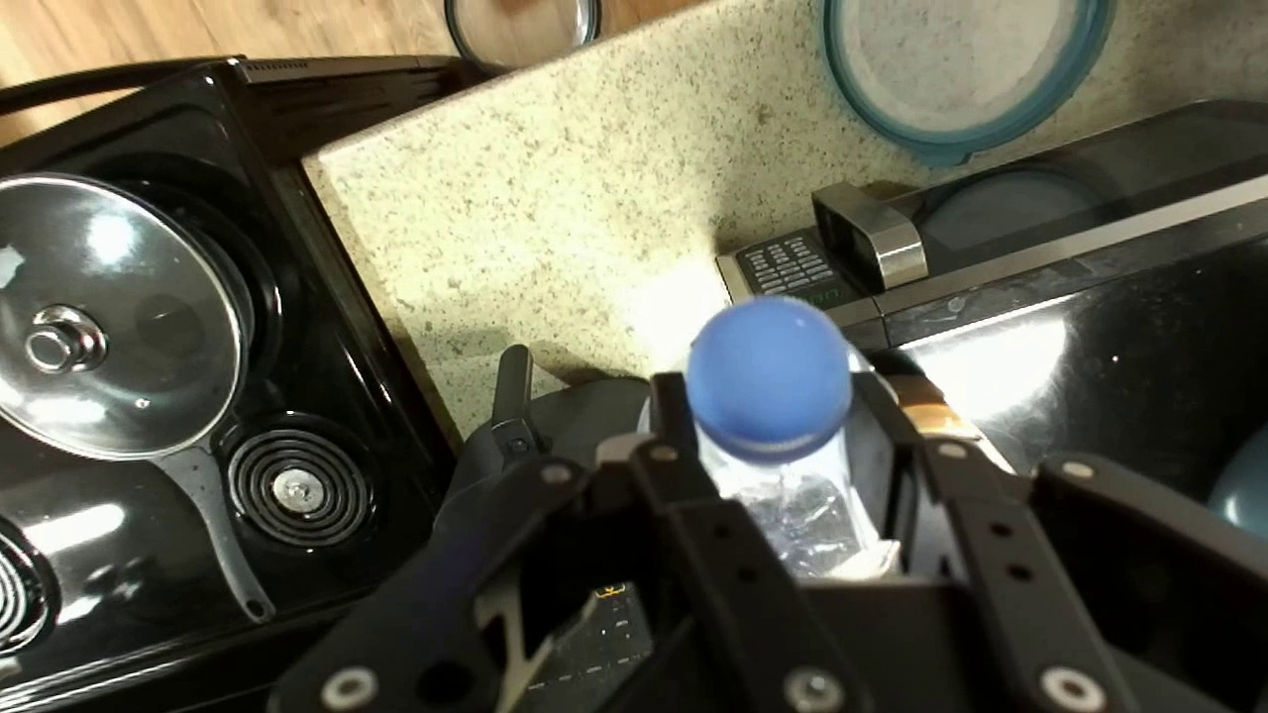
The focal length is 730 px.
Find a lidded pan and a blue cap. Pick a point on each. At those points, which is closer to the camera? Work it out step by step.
Lidded pan: at (110, 317), depth ≈ 63.2 cm
Blue cap: at (771, 371), depth ≈ 15.0 cm
Compare the depths: 15.0 < 63.2
Closer to the camera: blue cap
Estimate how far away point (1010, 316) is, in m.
0.487
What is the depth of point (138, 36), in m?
1.466
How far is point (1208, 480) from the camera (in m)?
0.534
